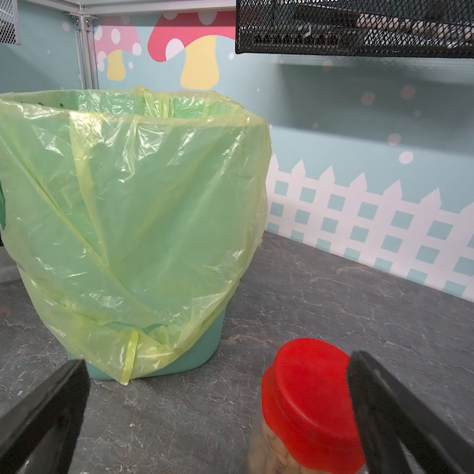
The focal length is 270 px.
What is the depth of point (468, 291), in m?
0.498
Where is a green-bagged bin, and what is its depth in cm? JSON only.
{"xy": [126, 214], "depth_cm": 17.6}
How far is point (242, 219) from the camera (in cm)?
20.7
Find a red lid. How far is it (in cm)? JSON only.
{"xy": [307, 394], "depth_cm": 16.3}
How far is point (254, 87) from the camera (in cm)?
57.8
